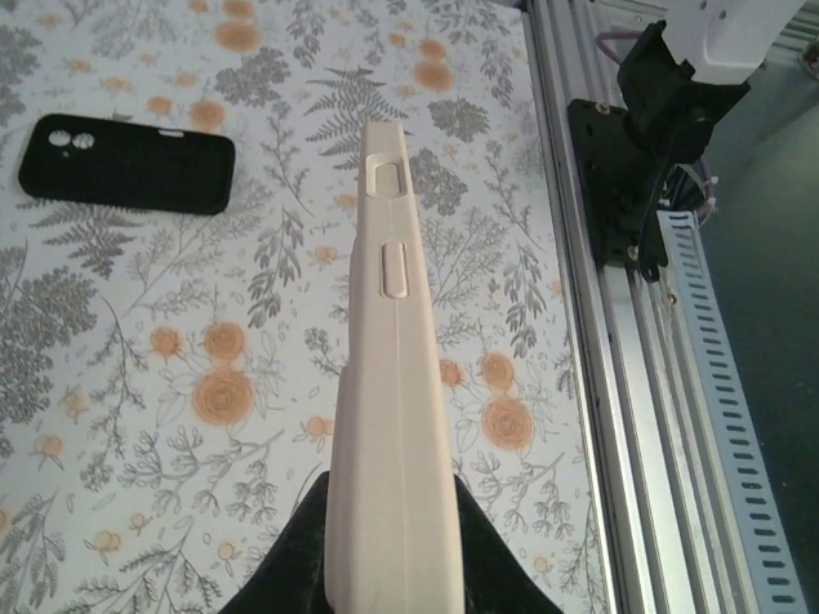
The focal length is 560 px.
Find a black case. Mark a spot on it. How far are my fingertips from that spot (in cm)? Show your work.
Where the fingertips would meet: at (389, 505), depth ≈ 9.5 cm
Black case: at (150, 168), depth ≈ 43.7 cm
Forward = object depth − fingertip depth = 43.7 − 9.5 = 34.2 cm
Right of the fingertips ≈ -18.1 cm
Down from the fingertips ≈ -14.0 cm
Distance = √(forward² + right² + down²) = √(34.2² + (-18.1)² + (-14.0)²) = 41.1 cm
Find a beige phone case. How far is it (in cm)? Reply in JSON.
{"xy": [394, 568], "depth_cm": 5.7}
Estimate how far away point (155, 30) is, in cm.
51.4
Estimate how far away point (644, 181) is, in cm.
49.3
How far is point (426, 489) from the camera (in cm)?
6.2
